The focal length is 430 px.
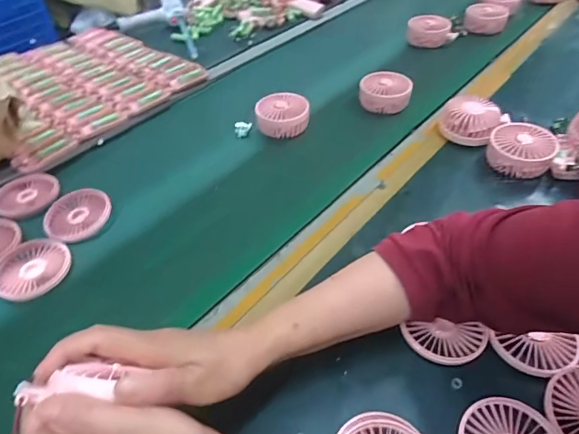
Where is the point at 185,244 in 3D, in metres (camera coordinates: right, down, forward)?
(-0.151, 0.040, 0.626)

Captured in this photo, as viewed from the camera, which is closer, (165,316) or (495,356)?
(495,356)

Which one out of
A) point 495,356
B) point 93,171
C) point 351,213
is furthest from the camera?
point 93,171

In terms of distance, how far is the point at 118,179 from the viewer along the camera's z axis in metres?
0.648

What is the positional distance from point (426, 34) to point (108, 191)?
0.699 m

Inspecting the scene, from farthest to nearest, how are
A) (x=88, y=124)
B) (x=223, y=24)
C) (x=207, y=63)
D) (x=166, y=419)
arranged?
(x=223, y=24) > (x=207, y=63) > (x=88, y=124) > (x=166, y=419)

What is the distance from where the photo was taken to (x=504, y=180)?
0.613 meters

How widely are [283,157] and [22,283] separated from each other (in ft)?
1.288

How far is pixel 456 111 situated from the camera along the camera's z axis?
66.1cm

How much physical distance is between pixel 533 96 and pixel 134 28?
0.856 m

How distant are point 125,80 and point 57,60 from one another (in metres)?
0.198

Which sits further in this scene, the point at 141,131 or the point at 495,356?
the point at 141,131

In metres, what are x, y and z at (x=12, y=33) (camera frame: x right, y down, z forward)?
(-1.524, -1.011, 2.373)

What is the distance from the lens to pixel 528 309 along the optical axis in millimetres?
345

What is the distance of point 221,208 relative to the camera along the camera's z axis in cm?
65.0

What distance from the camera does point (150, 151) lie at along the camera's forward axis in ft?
2.320

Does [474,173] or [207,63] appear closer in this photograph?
[474,173]

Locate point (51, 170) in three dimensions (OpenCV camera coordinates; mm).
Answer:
(-367, -71, 665)

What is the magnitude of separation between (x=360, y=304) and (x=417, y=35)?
726 mm

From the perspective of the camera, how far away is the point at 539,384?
0.413 m

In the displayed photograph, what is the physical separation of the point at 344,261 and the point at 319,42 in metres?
0.619

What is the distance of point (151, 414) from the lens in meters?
0.270

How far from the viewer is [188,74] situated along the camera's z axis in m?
0.837
